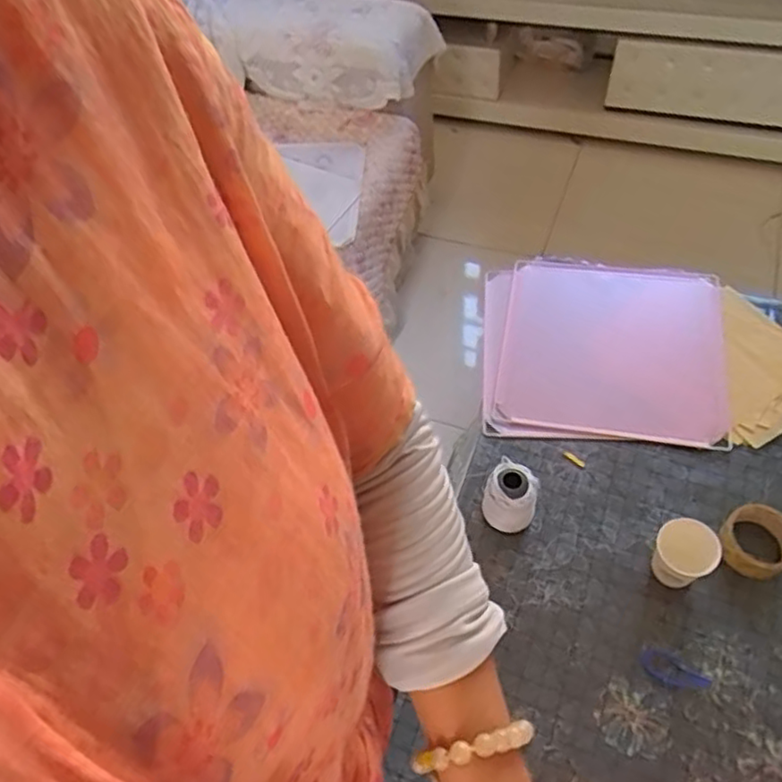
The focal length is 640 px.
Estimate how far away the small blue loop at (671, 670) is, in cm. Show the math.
Edge pixels: (643, 650), (706, 688)
Real size ≈ 9.0 cm
Size in the image = √((706 − 643)² + (688 − 650)²) = 74 px
Distance from the camera = focal length × real size / size in the image = 640 × 9.0 / 74 = 77.8 cm
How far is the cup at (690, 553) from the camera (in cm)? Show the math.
Edge pixels: (651, 554), (722, 554)
Real size ≈ 9.0 cm
Size in the image = 722 − 651 = 71 px
Distance from the camera = focal length × real size / size in the image = 640 × 9.0 / 71 = 81.1 cm
